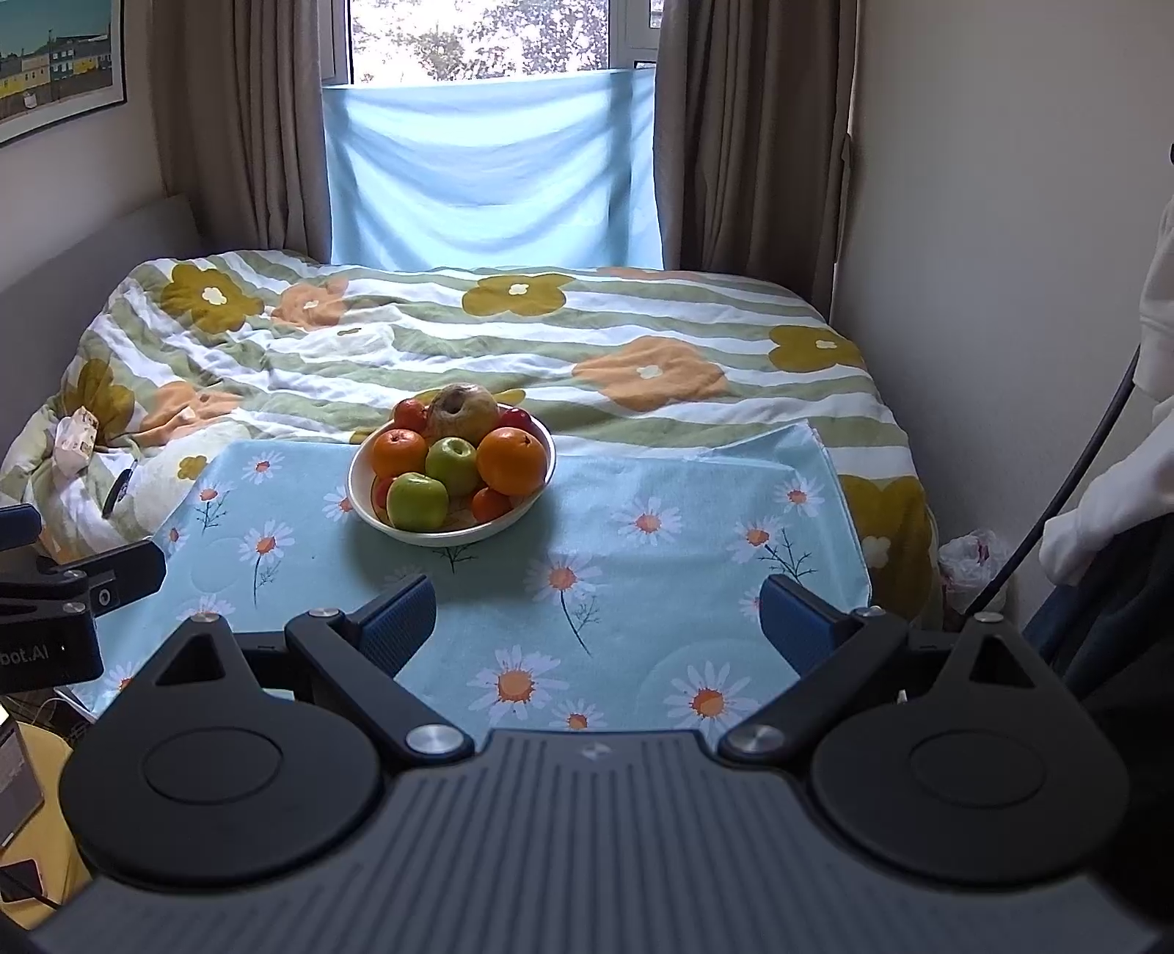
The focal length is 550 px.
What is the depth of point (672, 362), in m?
1.04
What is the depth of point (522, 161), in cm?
152.6
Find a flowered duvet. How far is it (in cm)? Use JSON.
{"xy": [202, 356], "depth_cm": 105.8}
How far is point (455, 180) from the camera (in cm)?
156.0
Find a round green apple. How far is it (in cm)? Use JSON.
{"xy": [417, 501], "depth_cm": 42.9}
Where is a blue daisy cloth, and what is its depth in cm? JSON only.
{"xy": [613, 610], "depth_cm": 40.4}
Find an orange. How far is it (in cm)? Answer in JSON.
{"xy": [511, 459], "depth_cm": 43.9}
